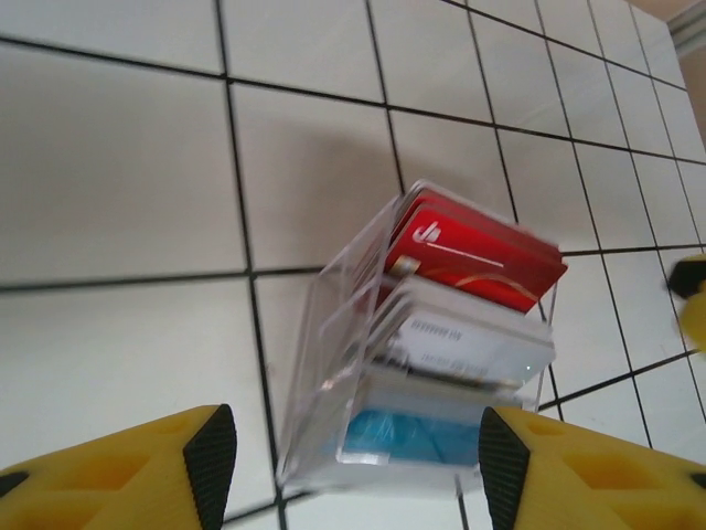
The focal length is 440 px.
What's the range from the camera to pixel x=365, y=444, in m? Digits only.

0.165

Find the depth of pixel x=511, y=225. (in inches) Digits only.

7.5

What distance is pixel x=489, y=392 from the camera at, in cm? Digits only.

19.6

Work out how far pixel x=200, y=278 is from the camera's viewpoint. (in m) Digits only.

0.189

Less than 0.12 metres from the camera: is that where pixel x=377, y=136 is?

no

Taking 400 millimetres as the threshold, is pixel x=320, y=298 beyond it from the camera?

no

